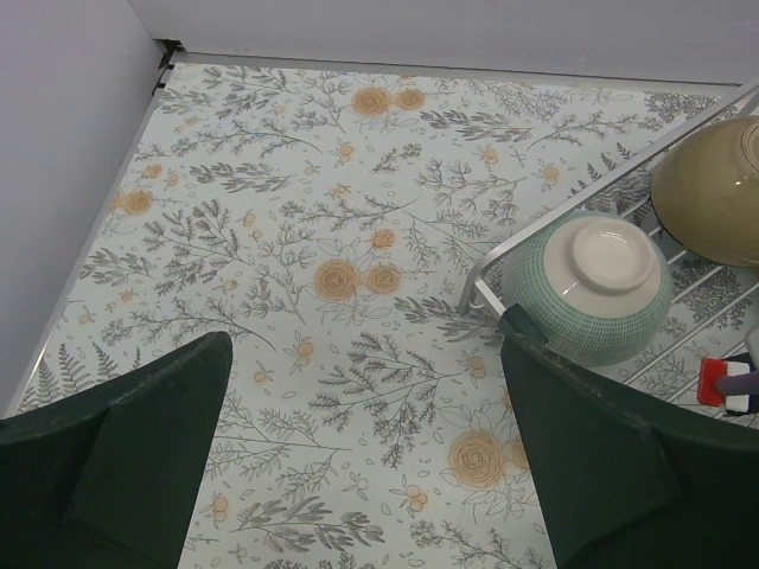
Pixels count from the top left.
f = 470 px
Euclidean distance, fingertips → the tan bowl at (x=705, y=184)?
about 0.30 m
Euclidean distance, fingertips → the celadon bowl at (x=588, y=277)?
about 0.18 m
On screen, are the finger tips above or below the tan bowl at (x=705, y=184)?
below
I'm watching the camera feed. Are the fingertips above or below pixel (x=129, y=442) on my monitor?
above
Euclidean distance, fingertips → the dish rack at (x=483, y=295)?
about 0.18 m
